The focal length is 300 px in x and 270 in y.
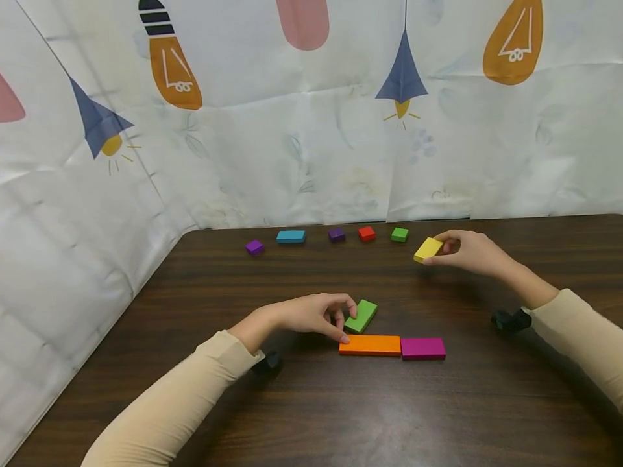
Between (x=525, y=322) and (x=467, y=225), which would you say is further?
(x=467, y=225)

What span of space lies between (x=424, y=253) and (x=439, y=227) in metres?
0.182

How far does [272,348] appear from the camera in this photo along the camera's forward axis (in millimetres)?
459

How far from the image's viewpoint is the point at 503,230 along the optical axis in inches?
23.78

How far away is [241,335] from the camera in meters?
0.380

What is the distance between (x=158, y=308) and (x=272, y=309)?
288 mm

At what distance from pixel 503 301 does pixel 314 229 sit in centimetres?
41.7

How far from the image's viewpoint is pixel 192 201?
0.723 meters

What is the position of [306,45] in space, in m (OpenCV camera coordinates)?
(-0.008, -0.324, 0.469)

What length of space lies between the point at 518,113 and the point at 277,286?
1.839ft

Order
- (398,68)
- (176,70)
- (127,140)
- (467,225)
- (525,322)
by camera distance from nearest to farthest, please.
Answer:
(525,322) → (398,68) → (176,70) → (127,140) → (467,225)

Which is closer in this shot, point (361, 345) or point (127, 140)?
point (361, 345)

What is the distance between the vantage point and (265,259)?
653 mm

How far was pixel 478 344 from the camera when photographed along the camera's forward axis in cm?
41.4

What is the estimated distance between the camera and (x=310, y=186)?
2.156ft

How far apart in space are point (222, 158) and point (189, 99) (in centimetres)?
12.4

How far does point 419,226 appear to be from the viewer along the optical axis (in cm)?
67.3

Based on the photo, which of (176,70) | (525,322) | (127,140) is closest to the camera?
(525,322)

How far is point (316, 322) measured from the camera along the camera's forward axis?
1.374ft

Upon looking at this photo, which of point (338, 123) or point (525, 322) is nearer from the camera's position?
point (525, 322)

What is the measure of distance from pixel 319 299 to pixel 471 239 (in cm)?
26.0

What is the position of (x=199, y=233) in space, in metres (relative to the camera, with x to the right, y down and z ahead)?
(-0.274, 0.001, 0.771)

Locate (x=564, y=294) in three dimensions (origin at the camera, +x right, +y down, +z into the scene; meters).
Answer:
(0.318, 0.086, 0.350)
